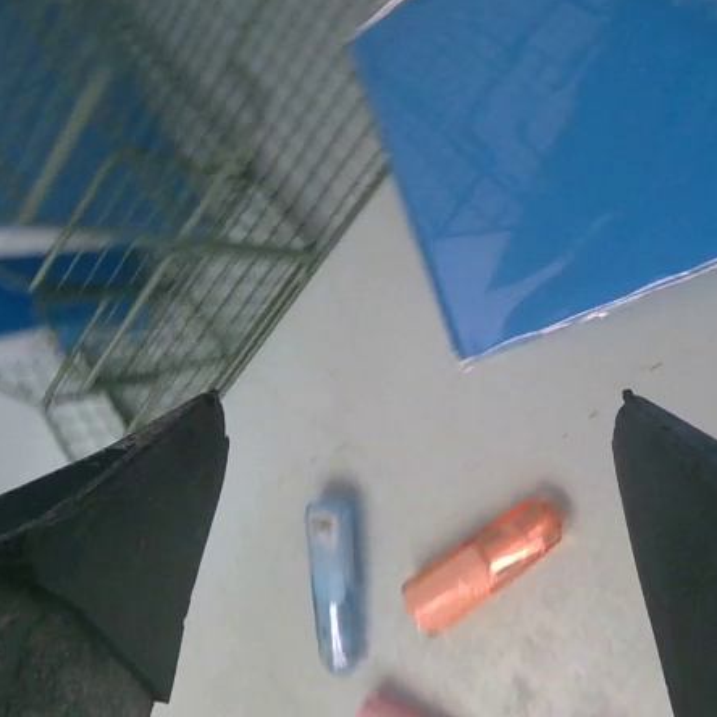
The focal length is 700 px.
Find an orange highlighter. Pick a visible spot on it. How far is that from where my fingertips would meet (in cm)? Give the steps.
Where the fingertips would meet: pixel (418, 409), depth ≈ 14.9 cm
Orange highlighter: pixel (456, 583), depth ≈ 29.6 cm
Ahead = object depth - fingertip depth = 29.6 - 14.9 = 14.7 cm
Right of the fingertips ≈ 1.5 cm
Down from the fingertips ≈ 9.1 cm
Distance = sqrt(ahead^2 + right^2 + down^2) = sqrt(14.7^2 + 1.5^2 + 9.1^2) = 17.4 cm
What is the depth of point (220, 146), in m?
0.38
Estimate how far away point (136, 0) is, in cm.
41.8
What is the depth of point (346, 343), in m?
0.34
